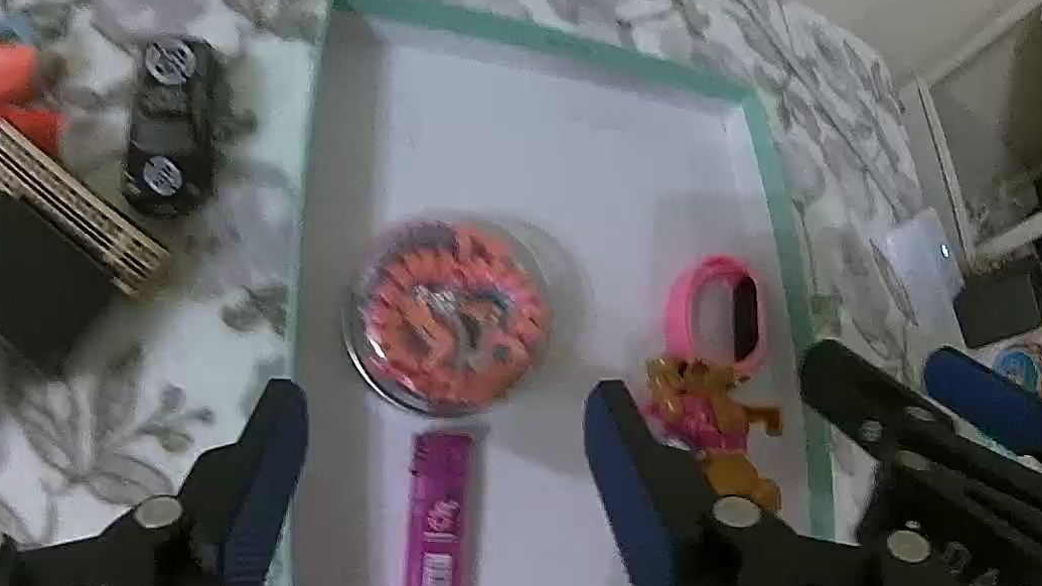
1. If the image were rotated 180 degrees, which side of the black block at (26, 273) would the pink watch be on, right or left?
left
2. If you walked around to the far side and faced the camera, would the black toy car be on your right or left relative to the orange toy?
right
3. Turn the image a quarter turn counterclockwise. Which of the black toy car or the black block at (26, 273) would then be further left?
the black toy car
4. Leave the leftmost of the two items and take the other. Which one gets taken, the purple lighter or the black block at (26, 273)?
the purple lighter
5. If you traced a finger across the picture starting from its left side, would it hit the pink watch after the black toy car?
yes
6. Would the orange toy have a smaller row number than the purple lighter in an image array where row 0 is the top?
yes
